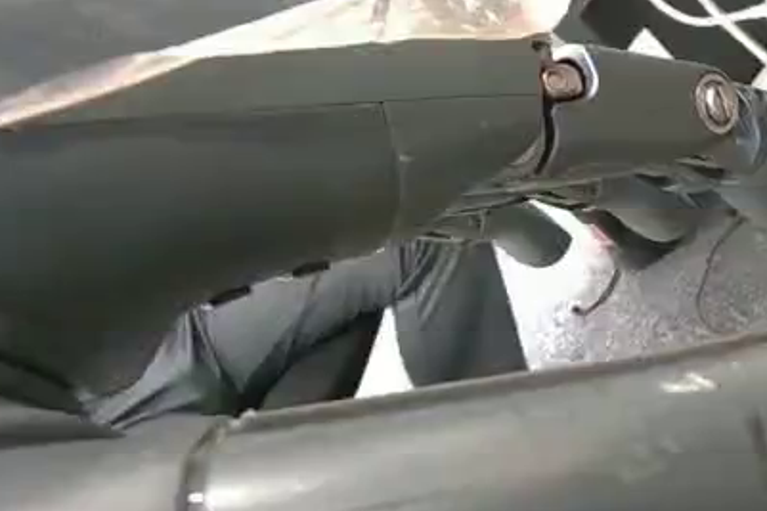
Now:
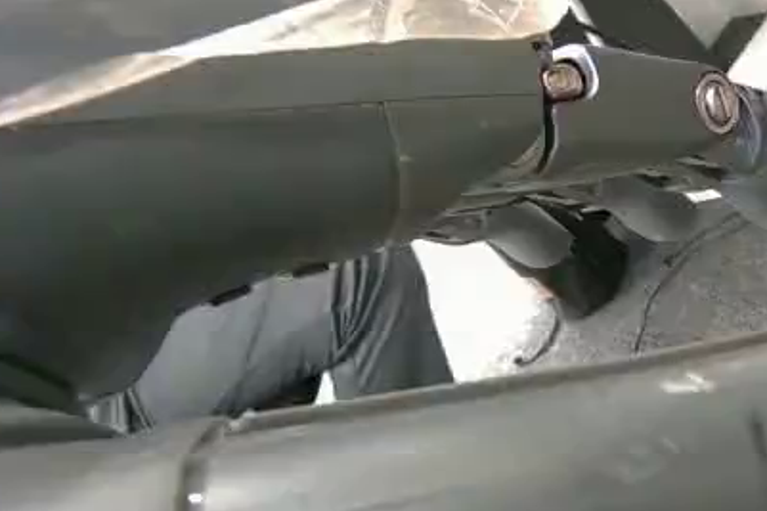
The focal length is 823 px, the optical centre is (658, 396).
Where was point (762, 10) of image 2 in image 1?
out of view
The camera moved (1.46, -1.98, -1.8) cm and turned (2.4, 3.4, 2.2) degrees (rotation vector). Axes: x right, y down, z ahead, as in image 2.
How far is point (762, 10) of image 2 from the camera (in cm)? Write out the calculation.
In image 1: out of view, so can't triangulate
Depth by eye: about 143.9 cm
